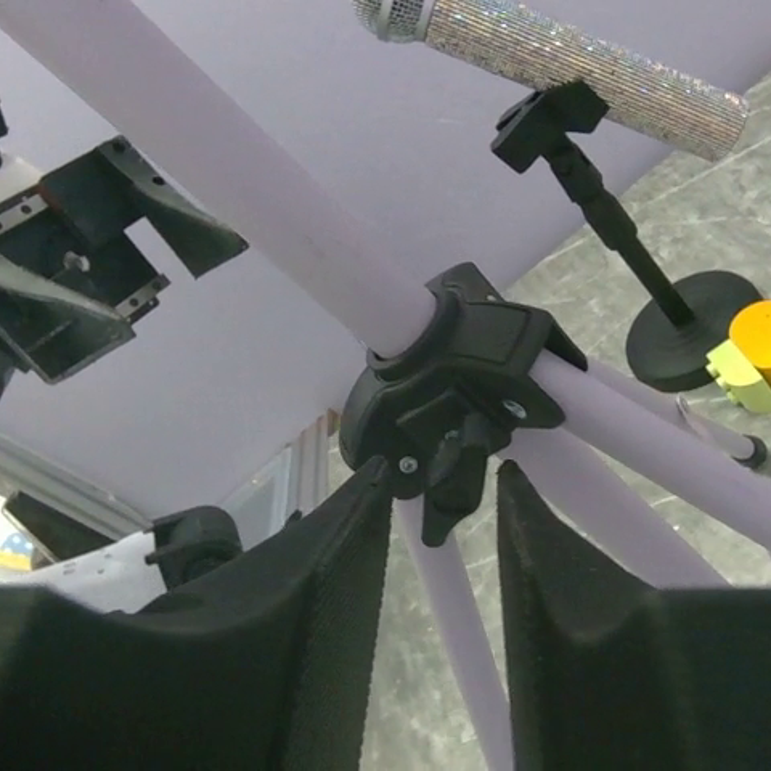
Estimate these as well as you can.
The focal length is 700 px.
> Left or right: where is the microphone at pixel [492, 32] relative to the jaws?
right
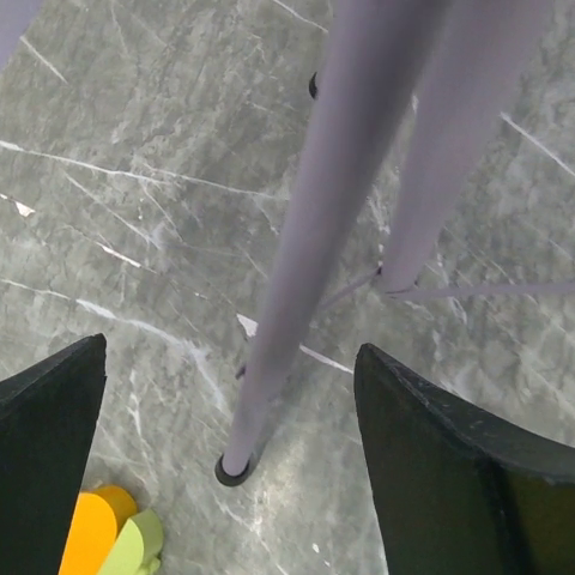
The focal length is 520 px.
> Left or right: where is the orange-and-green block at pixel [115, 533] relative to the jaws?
left
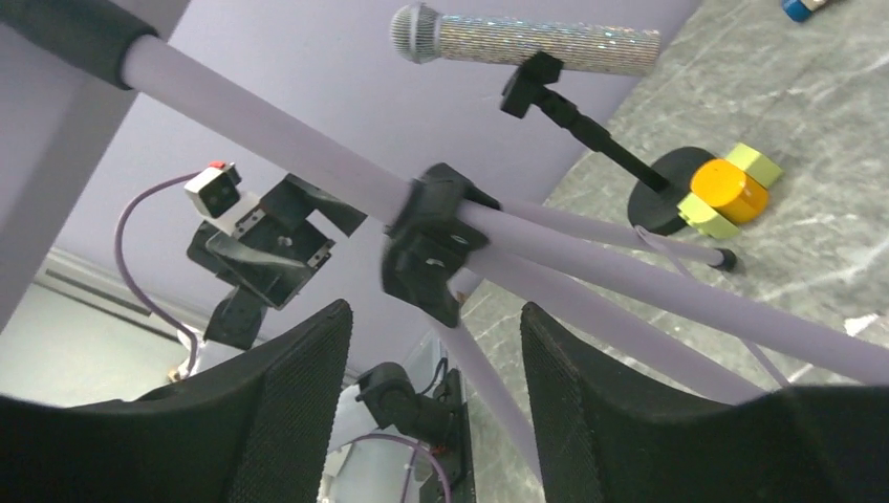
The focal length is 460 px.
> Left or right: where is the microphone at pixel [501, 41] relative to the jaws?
right
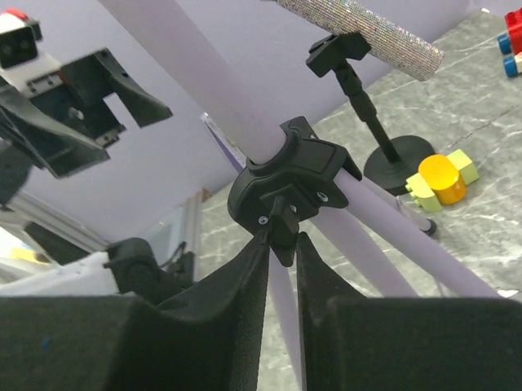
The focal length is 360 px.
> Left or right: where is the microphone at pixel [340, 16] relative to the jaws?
right
